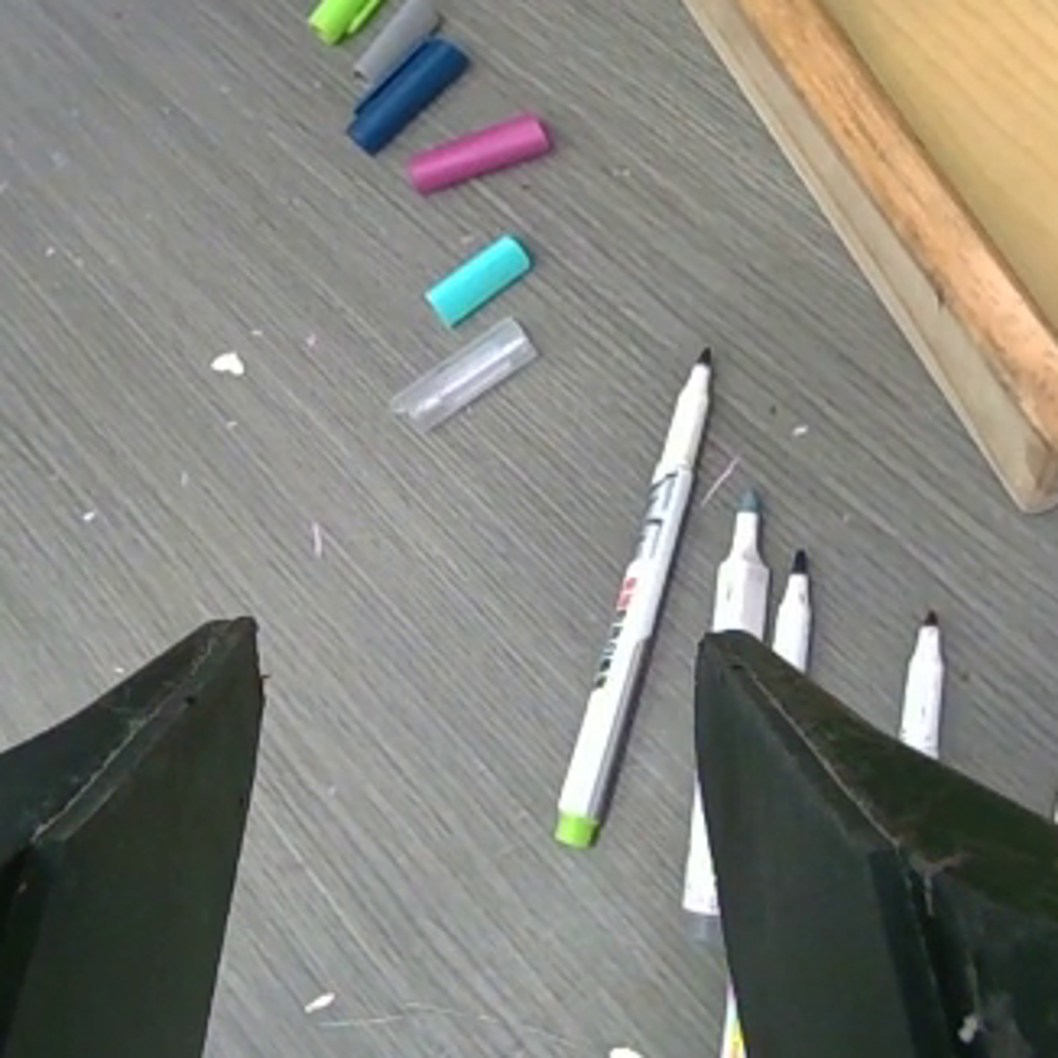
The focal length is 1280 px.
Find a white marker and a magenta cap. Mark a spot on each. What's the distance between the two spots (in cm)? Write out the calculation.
White marker: at (744, 576), depth ≈ 32.0 cm
Magenta cap: at (520, 137), depth ≈ 36.8 cm
Gap in the image plane ≈ 13.5 cm
Depth gap = 36.8 − 32.0 = 4.8 cm
Distance = √(gap in the image plane² + depth gap²) = √(13.5² + 4.8²) = 14.3 cm
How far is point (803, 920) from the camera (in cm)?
9.8
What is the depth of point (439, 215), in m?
0.380
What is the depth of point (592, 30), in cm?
38.2
